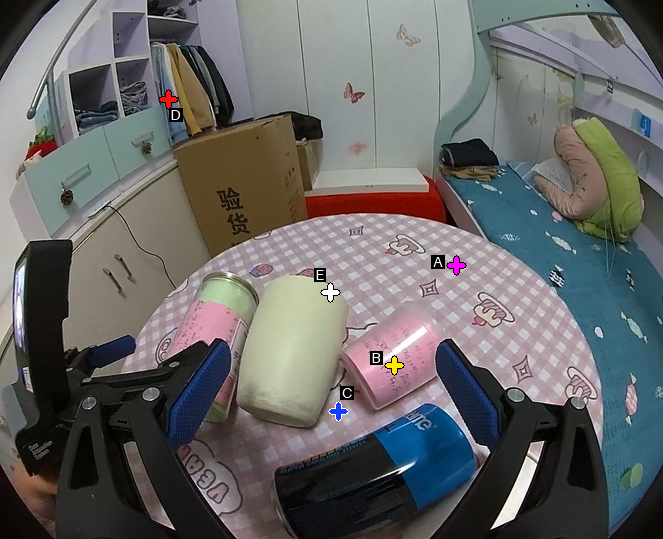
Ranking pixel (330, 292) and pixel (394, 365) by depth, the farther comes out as pixel (330, 292).
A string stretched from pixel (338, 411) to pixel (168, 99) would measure 128.5 centimetres.
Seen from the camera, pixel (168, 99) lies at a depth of 77.3 centimetres.
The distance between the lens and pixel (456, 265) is 30.3 centimetres.
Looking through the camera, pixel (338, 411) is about 18.8 centimetres away.
